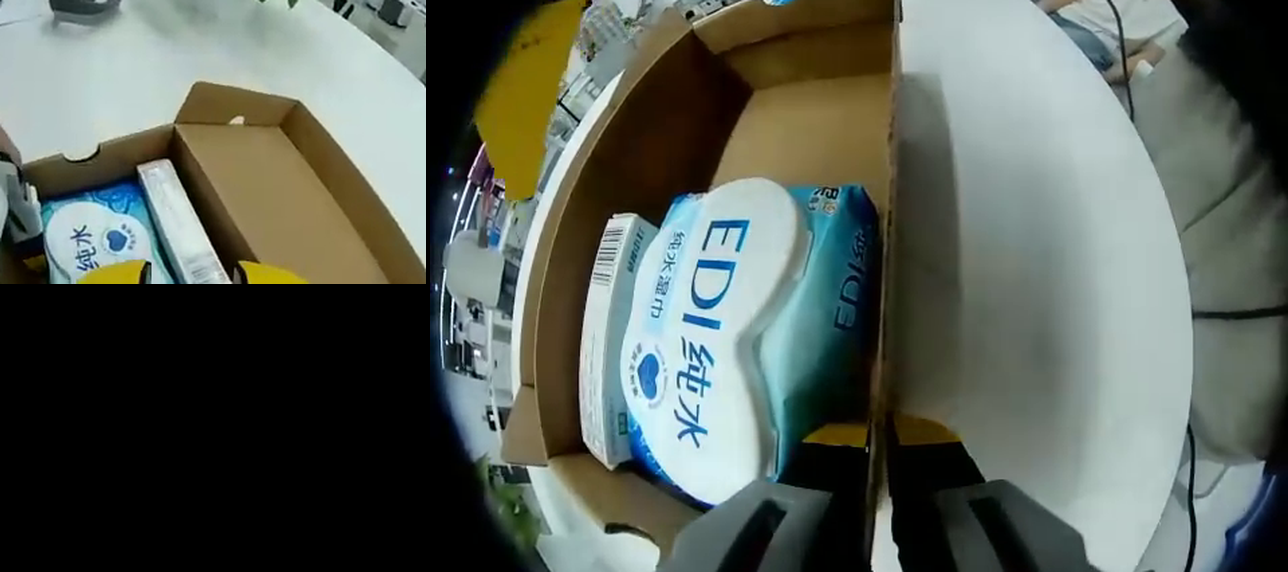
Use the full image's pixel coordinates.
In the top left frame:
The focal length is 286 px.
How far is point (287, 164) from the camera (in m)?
0.266
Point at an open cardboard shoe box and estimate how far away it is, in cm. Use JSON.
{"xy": [326, 199], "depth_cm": 25.5}
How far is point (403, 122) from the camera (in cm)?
45.5
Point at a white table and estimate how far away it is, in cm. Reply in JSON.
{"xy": [137, 76], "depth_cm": 41.0}
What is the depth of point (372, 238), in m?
0.226
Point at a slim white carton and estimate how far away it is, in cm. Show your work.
Location: (184, 227)
Endpoints: (161, 241), (200, 221)
Apparent size = sqrt((200 - 161)^2 + (241 - 221)^2) = 44 px
True size ≈ 3.1 cm
Distance from the camera = focal length * true size / apparent size = 286 * 3.1 / 44 = 20.2 cm
